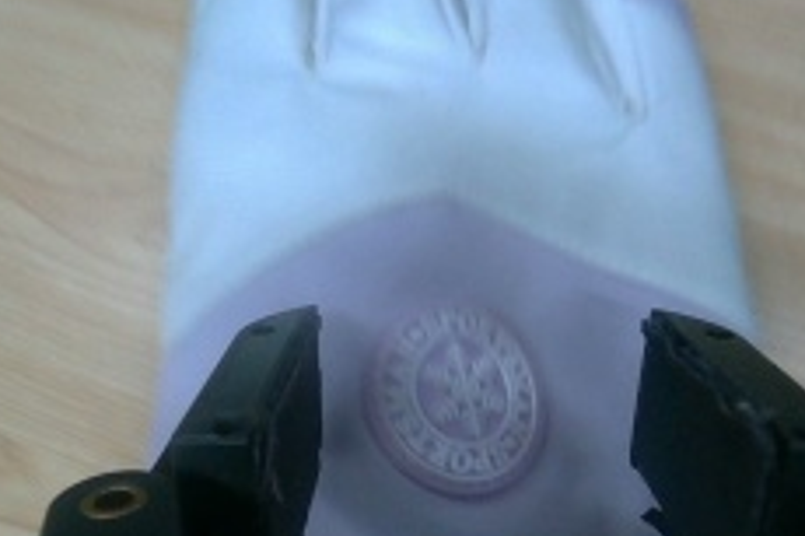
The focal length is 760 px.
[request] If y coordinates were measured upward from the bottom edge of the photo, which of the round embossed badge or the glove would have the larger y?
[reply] the glove
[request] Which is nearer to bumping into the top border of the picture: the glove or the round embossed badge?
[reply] the glove
